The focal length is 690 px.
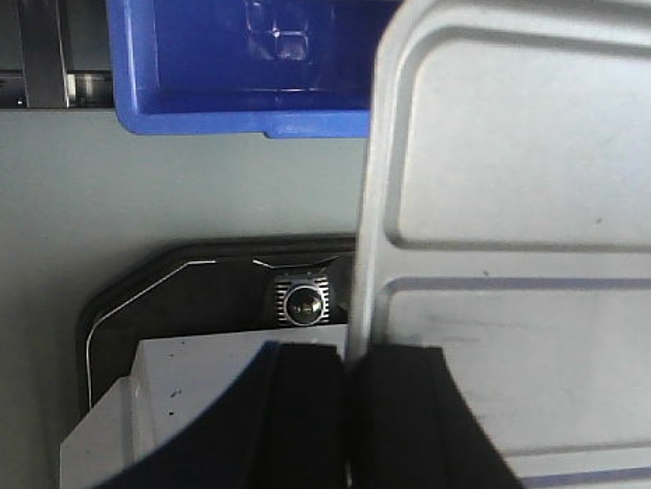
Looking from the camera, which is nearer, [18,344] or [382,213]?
[382,213]

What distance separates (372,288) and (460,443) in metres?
0.035

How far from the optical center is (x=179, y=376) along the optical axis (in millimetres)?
765

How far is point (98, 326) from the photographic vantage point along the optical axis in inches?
33.15

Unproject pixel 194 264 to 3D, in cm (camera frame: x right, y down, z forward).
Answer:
(-16.5, 2.6, 87.3)

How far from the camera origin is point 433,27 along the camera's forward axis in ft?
0.392

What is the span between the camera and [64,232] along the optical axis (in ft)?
2.902

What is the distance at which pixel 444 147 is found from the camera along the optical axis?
11.6cm

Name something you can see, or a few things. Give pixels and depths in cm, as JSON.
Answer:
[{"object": "tray", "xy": [604, 218], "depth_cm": 12.0}]

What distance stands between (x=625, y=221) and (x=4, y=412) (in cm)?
107.1

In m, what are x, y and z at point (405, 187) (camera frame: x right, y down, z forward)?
(0.014, -0.010, 0.117)

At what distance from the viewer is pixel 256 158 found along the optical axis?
0.909 meters

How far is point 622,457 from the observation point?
163mm

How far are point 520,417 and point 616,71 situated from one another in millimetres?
73

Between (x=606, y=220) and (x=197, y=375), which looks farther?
(x=197, y=375)

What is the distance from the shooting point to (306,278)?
92.8 cm

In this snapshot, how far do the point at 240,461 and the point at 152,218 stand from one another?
0.845 m

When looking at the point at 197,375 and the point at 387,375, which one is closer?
the point at 387,375
